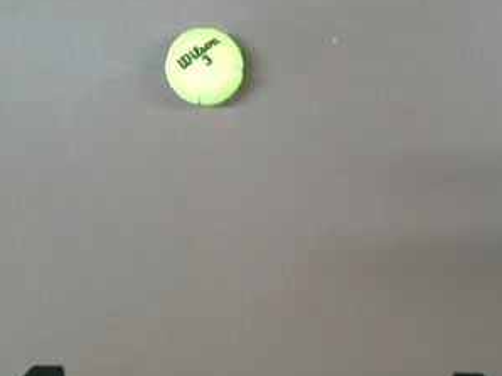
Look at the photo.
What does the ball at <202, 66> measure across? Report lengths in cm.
6.7 centimeters
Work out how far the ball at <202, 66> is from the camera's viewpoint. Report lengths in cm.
55.8 centimeters
